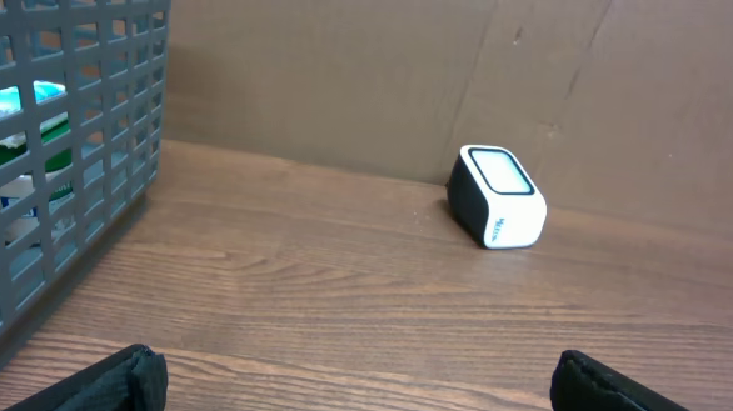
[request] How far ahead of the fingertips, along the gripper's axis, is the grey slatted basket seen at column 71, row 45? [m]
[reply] 0.180 m.
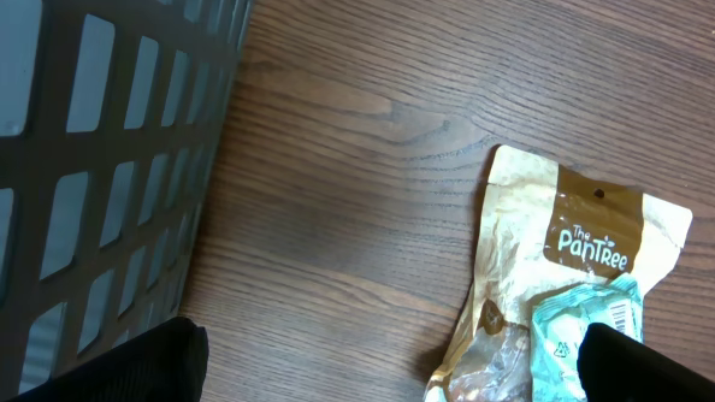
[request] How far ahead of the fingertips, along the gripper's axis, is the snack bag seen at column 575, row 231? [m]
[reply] 0.145 m.
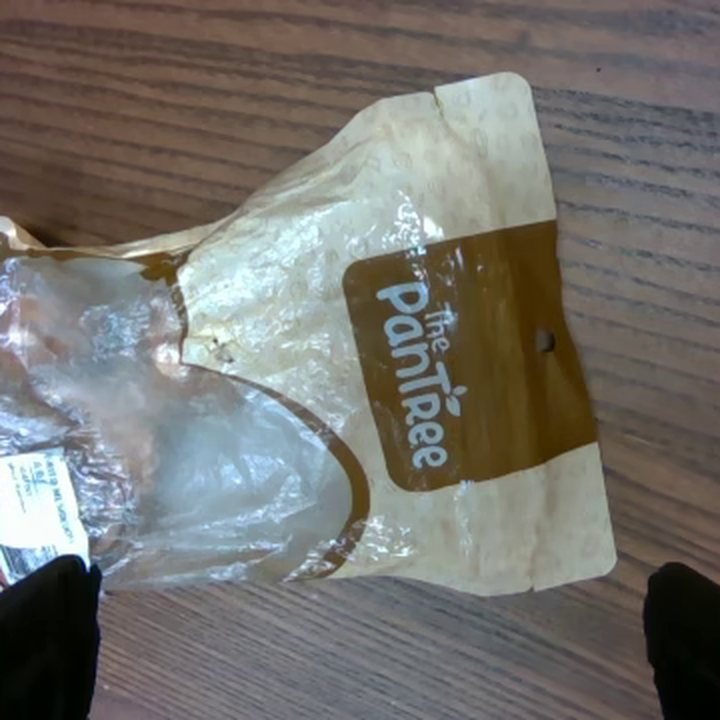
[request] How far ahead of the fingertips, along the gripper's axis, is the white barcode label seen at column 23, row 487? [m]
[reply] 0.094 m.
